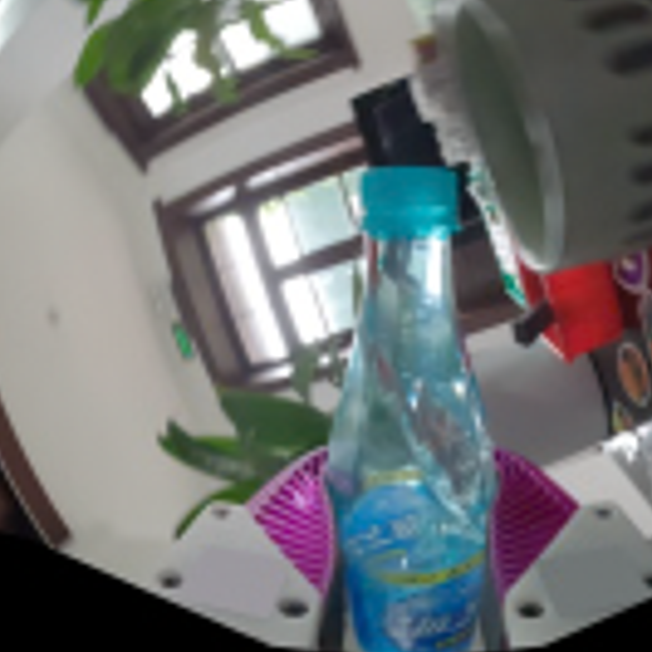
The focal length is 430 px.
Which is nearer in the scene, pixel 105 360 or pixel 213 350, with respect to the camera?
pixel 105 360

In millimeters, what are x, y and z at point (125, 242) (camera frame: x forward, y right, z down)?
(3574, -1881, -688)

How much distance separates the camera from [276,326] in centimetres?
399.4

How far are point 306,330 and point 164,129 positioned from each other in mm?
2251

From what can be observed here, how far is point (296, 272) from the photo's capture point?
3.841 metres

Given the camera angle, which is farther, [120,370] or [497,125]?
[120,370]

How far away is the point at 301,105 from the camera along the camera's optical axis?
309.5 centimetres

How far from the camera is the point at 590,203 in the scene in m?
0.094

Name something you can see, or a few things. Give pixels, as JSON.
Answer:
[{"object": "dark-framed window", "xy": [276, 232]}, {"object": "clear plastic water bottle", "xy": [414, 414]}, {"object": "blue printed label", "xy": [419, 561]}, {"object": "turquoise cap", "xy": [414, 203]}]

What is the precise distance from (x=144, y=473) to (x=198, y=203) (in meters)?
2.264

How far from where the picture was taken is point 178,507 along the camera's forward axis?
3.037 metres

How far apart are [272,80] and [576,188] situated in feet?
11.492

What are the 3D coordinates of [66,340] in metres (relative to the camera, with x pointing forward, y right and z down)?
(2.570, -1.839, 0.164)

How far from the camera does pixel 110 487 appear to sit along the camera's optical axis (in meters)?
2.439

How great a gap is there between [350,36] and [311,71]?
41.2 cm

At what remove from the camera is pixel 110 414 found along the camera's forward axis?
2.767 meters

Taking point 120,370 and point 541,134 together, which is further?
point 120,370

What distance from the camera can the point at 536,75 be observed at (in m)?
0.079
